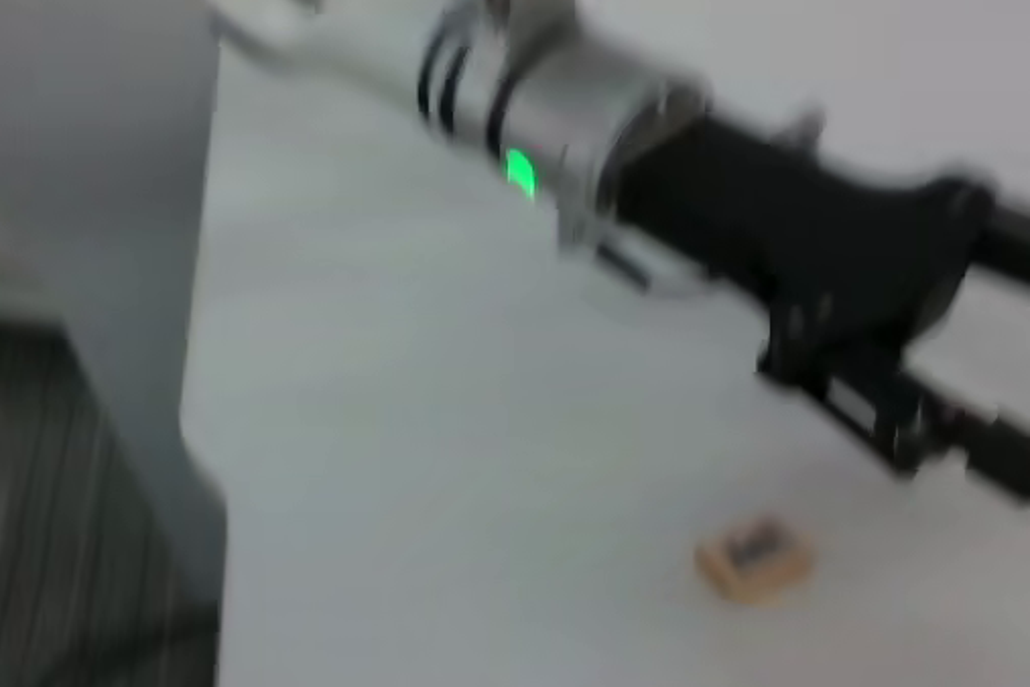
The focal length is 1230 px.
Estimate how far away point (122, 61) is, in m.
0.847
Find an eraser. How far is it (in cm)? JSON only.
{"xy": [752, 561], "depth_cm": 41.1}
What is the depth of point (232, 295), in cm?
57.8
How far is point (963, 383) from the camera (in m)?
0.472
